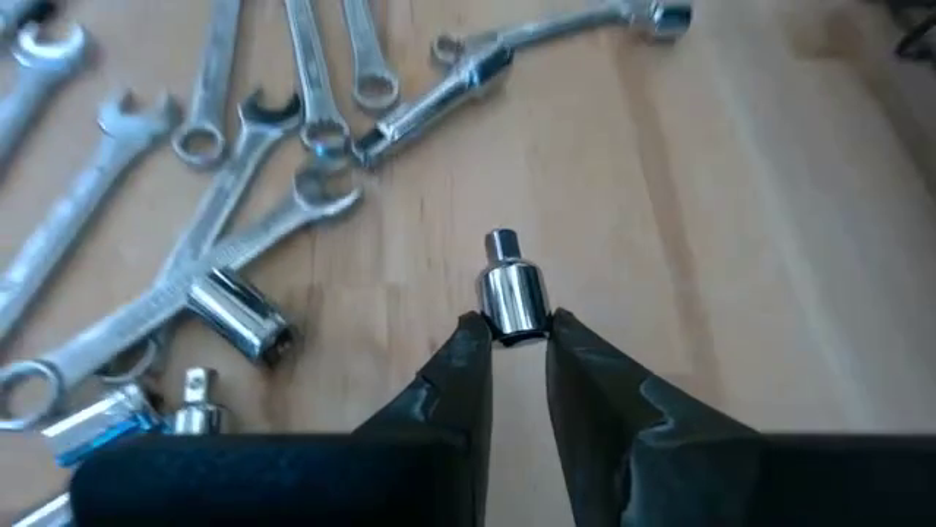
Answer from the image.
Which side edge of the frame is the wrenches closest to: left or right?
left
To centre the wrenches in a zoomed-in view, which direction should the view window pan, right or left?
left
